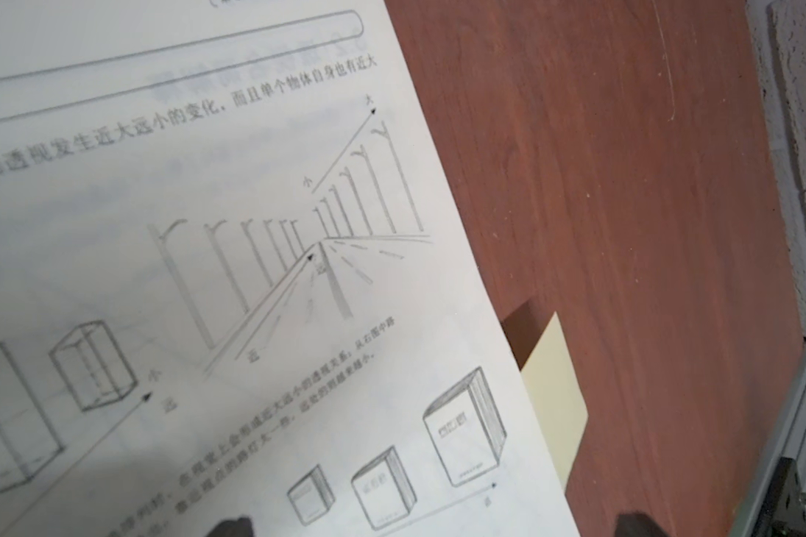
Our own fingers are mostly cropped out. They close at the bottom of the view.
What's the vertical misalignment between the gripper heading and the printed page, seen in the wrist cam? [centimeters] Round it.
up 3
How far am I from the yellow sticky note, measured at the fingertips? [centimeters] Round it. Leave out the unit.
12
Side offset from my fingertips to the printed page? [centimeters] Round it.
left 7
